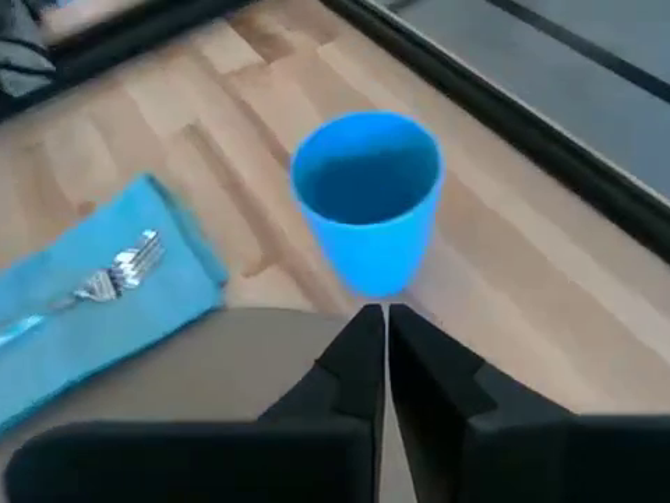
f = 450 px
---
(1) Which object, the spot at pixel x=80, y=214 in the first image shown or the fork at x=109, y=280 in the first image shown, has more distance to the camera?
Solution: The spot at pixel x=80, y=214 in the first image shown
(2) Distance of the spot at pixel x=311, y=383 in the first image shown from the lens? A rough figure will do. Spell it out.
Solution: Seven centimetres
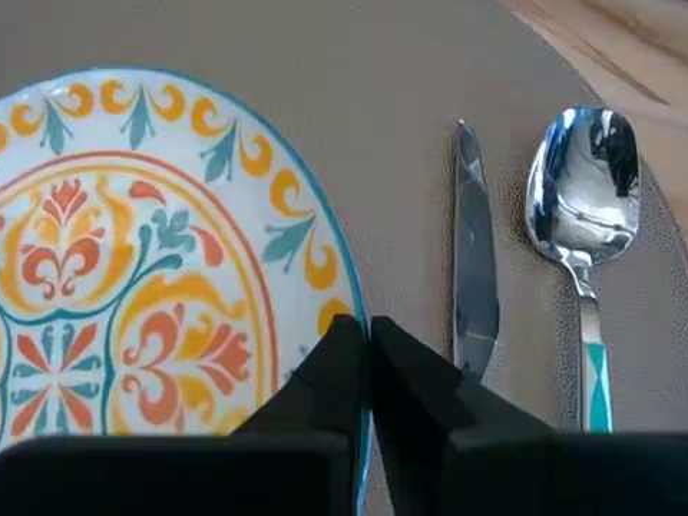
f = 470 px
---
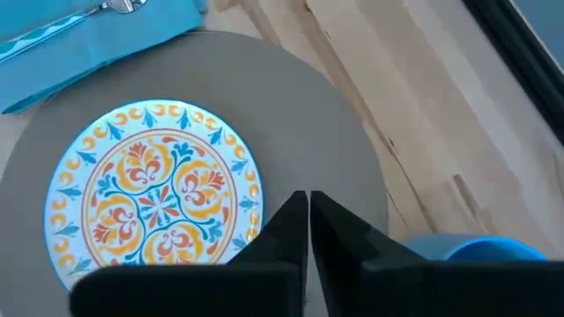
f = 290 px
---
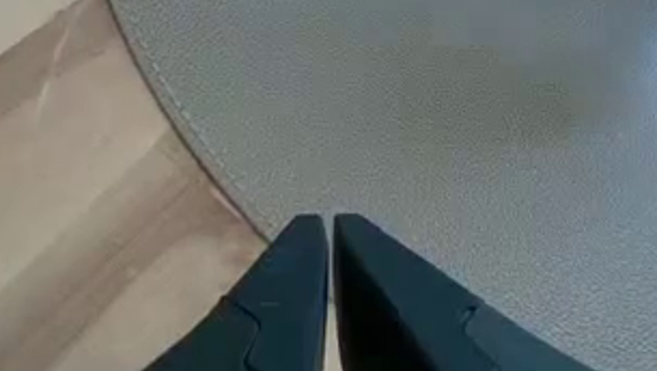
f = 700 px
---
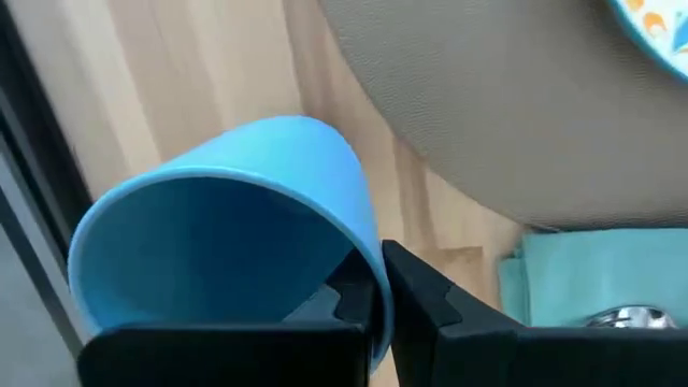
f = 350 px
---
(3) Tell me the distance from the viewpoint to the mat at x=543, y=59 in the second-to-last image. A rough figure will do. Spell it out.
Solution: Twenty-four centimetres
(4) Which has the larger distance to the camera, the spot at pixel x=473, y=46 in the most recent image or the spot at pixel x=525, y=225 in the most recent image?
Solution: The spot at pixel x=525, y=225 in the most recent image
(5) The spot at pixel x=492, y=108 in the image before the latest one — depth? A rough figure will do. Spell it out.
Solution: Twenty-two centimetres
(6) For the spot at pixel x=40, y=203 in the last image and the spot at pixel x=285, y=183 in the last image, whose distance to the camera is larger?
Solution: The spot at pixel x=40, y=203 in the last image
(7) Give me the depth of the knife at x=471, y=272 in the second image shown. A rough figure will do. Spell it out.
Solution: Eighteen centimetres
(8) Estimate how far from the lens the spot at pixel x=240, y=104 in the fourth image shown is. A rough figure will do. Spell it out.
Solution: Nineteen centimetres
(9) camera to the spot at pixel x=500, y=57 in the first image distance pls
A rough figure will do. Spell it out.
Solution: One hundred sixty-seven centimetres
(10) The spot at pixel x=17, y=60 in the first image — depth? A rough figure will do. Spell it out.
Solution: Forty-six centimetres
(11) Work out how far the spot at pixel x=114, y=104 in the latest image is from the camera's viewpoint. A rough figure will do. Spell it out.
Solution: Nineteen centimetres
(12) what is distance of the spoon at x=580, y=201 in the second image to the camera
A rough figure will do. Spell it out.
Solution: Eighteen centimetres
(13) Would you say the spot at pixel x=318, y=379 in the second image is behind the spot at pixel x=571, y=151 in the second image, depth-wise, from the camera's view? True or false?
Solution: False
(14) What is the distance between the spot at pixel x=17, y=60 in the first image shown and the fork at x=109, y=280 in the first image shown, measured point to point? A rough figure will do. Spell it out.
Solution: Twenty-nine centimetres
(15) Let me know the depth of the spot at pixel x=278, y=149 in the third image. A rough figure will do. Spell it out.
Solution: Twenty-eight centimetres
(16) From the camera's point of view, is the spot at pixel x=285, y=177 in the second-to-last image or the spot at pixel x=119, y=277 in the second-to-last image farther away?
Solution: The spot at pixel x=285, y=177 in the second-to-last image
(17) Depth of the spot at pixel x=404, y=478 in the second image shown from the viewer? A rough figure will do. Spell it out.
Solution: Seven centimetres
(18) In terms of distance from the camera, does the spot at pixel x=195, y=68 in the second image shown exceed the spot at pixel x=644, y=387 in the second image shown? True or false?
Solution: True
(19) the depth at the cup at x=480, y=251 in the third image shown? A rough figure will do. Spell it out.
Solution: Eighteen centimetres
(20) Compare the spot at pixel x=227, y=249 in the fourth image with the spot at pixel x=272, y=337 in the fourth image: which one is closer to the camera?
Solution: The spot at pixel x=272, y=337 in the fourth image
